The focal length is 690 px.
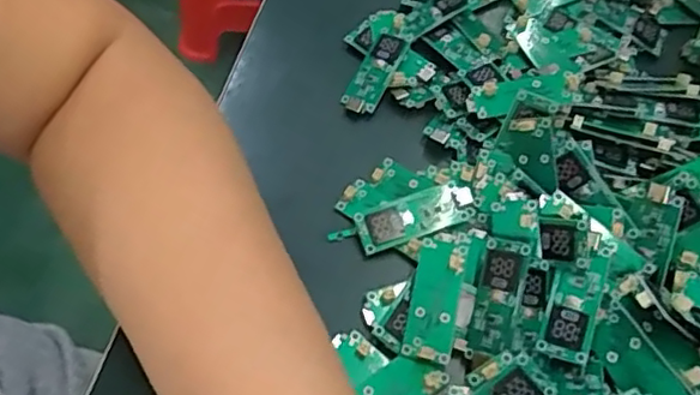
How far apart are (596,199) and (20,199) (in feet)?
2.92

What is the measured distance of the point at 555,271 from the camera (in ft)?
0.92

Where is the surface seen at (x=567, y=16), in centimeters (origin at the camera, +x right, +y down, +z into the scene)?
(11.7, -9.8, 36.6)

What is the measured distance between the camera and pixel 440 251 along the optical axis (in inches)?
11.17

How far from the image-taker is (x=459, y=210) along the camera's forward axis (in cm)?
30.1

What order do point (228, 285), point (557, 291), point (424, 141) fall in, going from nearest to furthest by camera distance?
point (228, 285), point (557, 291), point (424, 141)

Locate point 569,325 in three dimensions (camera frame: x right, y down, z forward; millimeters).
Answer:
(83, 48, 269)

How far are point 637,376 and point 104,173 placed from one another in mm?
206

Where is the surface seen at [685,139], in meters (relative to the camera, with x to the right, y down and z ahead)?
(0.151, -0.026, 0.312)

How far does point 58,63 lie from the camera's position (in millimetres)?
244

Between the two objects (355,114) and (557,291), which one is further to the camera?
(355,114)

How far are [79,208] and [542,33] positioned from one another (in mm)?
244

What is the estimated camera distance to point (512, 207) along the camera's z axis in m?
0.29

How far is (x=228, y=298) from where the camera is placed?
0.717 ft

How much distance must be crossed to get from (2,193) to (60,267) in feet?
0.43

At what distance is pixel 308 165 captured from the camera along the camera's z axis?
33.1 centimetres

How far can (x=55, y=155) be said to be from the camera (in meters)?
0.26

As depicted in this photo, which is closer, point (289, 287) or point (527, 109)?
point (289, 287)

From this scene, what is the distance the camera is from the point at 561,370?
0.27 meters

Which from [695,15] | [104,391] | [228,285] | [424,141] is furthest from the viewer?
[695,15]

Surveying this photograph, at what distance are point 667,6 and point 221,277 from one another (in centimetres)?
30.1

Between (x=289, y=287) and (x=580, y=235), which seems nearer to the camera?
(x=289, y=287)

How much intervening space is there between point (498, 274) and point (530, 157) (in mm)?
57
